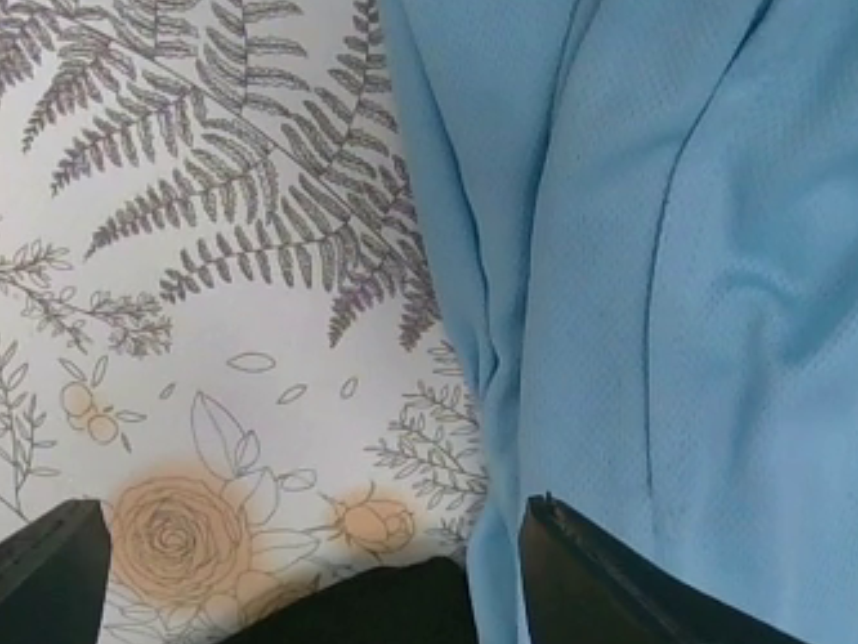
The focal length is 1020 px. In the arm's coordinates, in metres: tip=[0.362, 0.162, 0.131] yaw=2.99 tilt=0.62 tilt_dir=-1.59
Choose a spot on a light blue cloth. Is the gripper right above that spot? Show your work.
Light blue cloth: pixel (769, 42)
Going straight down, the gripper lands at: (362, 347)
Gap right in the picture ≈ 0.082 m
Gap up in the picture ≈ 0.072 m
Picture right, in the arm's axes = (cos(yaw), sin(yaw)) = (cos(2.99), sin(2.99)) = (-0.989, 0.151)
Picture up, in the arm's axes = (-sin(yaw), cos(yaw)) = (-0.151, -0.989)
Move = gap right * picture right + gap up * picture up = 0.082 * (-0.989, 0.151) + 0.072 * (-0.151, -0.989) = (-0.092, -0.059) m
Target = tip + move = (0.362, 0.162) + (-0.092, -0.059) = (0.270, 0.103) m
Length of the move = sqrt((-0.092)^2 + (-0.059)^2) = 0.109 m
Lined up (within 0.02 m)? 0.109 >= 0.02, so no
